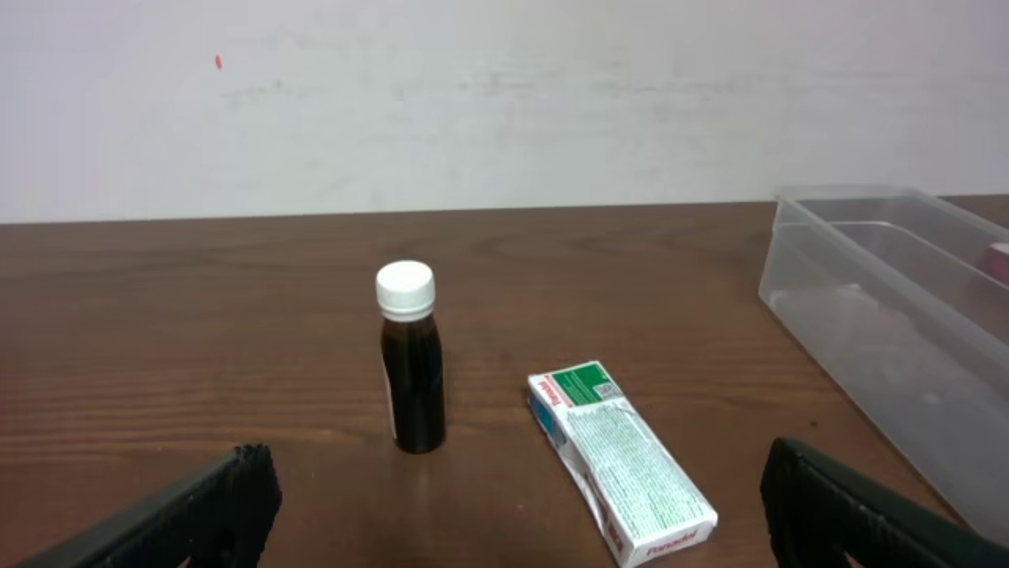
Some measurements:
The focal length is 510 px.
Q: If someone slid the box at column 656, row 518 over to the container at column 885, row 291, would it travel up or down in the frame?
(A) up
(B) down
A: A
Q: State which way the box at column 656, row 518 must move sideways for it to be horizontally centred in the photo.
(A) left
(B) right
A: A
Q: is the small dark bottle too wide for a gripper opening of 2.3 in?
(A) Yes
(B) No
A: B
Q: To place the container at column 885, row 291 at the box at column 656, row 518, which direction across the image would it travel, left or right?
(A) left
(B) right
A: A
Q: Considering only the image's vertical axis, to reach the small dark bottle, which way does the box at column 656, row 518 need to move?
(A) down
(B) up
A: B
Q: Horizontal position check: is the small dark bottle right or left of the container at column 885, row 291 in the image?
(A) right
(B) left
A: B
